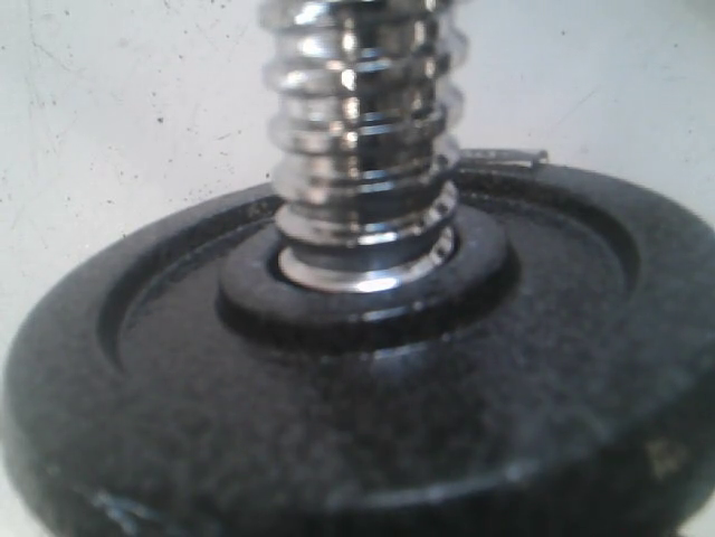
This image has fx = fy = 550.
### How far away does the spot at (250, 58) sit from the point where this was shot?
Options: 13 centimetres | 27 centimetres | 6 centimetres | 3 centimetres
13 centimetres

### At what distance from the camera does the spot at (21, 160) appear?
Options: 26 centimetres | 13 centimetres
13 centimetres

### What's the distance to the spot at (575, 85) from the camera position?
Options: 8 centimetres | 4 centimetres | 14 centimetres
14 centimetres

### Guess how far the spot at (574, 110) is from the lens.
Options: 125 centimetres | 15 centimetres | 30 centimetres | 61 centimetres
15 centimetres

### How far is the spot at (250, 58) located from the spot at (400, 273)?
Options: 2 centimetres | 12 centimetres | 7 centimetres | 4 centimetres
7 centimetres

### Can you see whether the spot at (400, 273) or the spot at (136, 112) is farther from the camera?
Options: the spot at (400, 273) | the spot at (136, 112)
the spot at (136, 112)

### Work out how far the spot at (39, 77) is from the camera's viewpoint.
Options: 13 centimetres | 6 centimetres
13 centimetres

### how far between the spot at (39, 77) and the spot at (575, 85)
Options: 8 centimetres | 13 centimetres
13 centimetres

